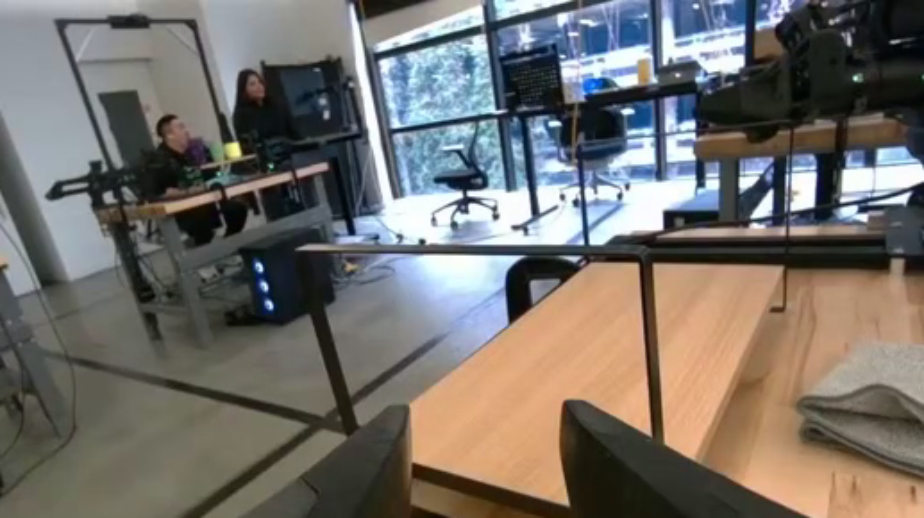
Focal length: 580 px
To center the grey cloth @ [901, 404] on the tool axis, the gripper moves 27.4 centimetres to the right and 10.6 centimetres down.
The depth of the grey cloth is 34.5 centimetres.
